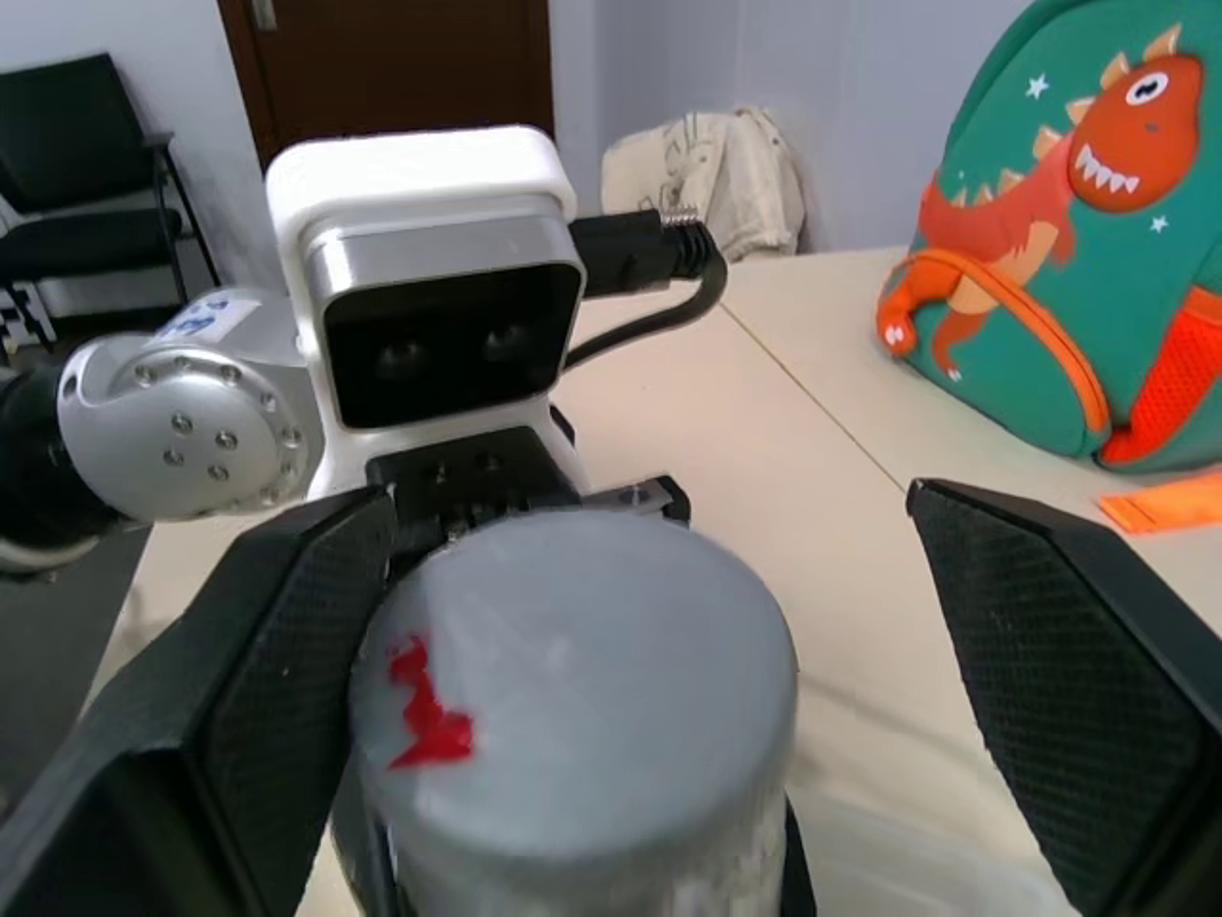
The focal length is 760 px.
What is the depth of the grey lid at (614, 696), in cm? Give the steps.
Real span ≈ 4.6 cm
Edges: (352, 696), (795, 696)
Span in pixels = 795 - 352 = 443 px
Distance = focal length · real span / span in pixels = 760 · 4.6 / 443 = 7.9 cm
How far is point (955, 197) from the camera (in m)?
0.511
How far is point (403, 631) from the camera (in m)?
0.084
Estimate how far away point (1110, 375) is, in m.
0.411
